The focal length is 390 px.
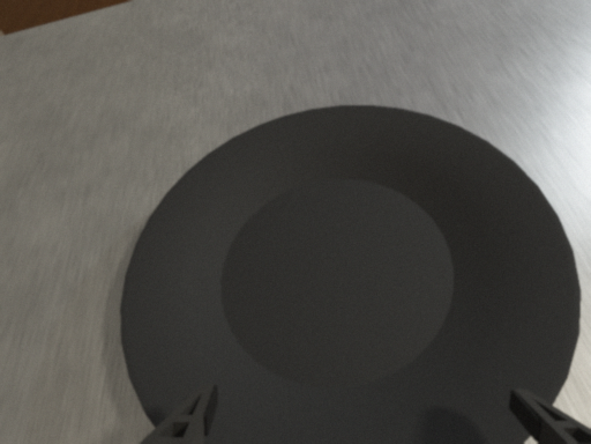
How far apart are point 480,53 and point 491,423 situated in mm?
244

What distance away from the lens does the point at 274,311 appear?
0.618 ft

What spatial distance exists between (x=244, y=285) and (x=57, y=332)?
0.105 m

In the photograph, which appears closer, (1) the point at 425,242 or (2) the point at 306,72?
(1) the point at 425,242

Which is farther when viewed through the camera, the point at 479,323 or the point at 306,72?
the point at 306,72

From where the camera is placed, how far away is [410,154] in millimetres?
218

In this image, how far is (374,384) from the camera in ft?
0.527

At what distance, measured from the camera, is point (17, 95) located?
0.369 m

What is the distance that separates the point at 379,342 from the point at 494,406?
49 millimetres

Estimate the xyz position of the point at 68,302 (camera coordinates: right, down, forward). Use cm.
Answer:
(-12.7, 4.5, 21.9)

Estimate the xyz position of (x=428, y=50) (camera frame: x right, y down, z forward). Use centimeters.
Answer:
(9.8, -12.7, 29.0)

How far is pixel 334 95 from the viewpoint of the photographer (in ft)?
0.920

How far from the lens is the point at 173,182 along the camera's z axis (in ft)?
0.852

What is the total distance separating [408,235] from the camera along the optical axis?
0.199 metres

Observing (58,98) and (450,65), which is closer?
(450,65)

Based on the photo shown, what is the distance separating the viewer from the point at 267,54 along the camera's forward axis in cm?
32.8

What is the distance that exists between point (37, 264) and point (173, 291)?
10.8cm

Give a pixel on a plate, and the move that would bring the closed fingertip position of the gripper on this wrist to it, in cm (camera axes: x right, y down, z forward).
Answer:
[352, 286], offset (0.6, -2.4, 6.5)
